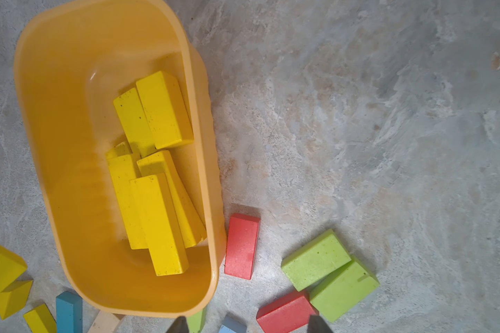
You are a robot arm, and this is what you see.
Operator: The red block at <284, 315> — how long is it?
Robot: Estimated 5.9 centimetres.
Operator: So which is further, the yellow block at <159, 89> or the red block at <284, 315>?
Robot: The red block, by depth.
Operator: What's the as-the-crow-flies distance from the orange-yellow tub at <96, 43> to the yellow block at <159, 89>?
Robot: Just about 7.7 centimetres.
